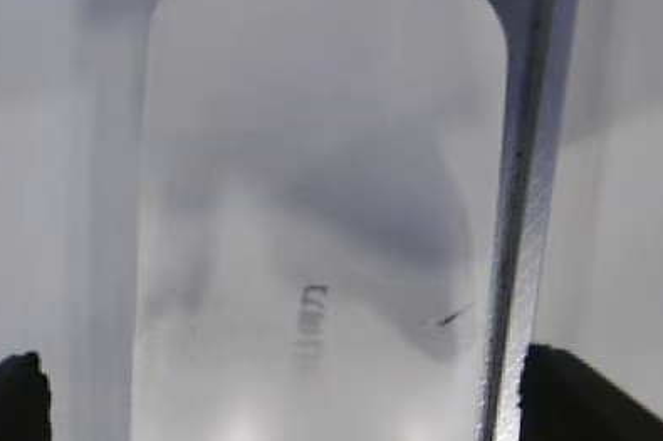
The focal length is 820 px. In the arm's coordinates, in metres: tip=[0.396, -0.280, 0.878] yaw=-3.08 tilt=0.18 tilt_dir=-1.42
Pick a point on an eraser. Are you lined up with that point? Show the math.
Eraser: at (319, 245)
Spot straight below the gripper: (279, 345)
Error right in the picture ≈ 0.006 m
Error up in the picture ≈ 0.018 m
Picture right, in the arm's axes = (cos(yaw), sin(yaw)) = (cos(-3.08), sin(-3.08)) = (-0.998, -0.062)
Picture up, in the arm's axes = (-sin(yaw), cos(yaw)) = (0.062, -0.998)
Move = error right * picture right + error up * picture up = 0.006 * (-0.998, -0.062) + 0.018 * (0.062, -0.998) = (-0.005, -0.018) m
Target = tip + move = (0.396, -0.280) + (-0.005, -0.018) = (0.391, -0.298) m
Length of the move = sqrt((-0.005)^2 + (-0.018)^2) = 0.019 m
Lined up (within 0.02 m)? 0.019 < 0.02, so yes
